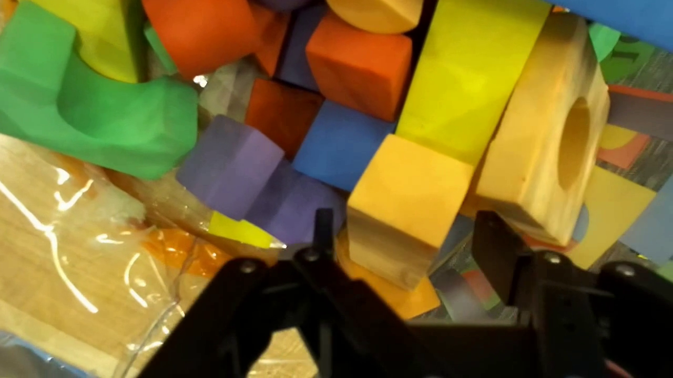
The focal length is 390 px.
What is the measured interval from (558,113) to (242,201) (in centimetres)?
12.6

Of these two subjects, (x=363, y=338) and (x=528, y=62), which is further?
(x=528, y=62)

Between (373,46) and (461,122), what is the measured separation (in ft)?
0.14

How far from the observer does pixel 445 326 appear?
0.09 metres

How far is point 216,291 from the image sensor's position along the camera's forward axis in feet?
0.34

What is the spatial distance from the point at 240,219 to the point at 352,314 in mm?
95

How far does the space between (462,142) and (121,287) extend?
21.4cm

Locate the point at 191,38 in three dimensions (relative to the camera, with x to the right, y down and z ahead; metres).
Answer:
(-0.058, -0.060, 0.155)

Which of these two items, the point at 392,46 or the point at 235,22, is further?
the point at 235,22

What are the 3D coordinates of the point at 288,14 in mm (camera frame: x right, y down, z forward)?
(-20, -74, 163)

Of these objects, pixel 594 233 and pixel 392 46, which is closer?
pixel 392 46

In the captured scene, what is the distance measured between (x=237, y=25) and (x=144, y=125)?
0.06 metres

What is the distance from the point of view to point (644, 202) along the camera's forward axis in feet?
0.51

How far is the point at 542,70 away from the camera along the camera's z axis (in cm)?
13.0

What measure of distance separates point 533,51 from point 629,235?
3.35 inches

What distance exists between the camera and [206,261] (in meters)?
0.23

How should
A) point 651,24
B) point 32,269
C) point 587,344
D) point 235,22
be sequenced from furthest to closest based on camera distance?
point 32,269
point 235,22
point 651,24
point 587,344

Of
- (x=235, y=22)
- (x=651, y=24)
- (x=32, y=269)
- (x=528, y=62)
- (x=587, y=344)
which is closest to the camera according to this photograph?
(x=587, y=344)

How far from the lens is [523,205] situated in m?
0.13

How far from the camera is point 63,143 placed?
0.16 metres

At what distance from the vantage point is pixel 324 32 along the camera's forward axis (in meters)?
0.14

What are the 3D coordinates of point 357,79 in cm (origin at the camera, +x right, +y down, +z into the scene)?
(0.7, -4.1, 14.2)

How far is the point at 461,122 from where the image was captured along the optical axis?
139mm
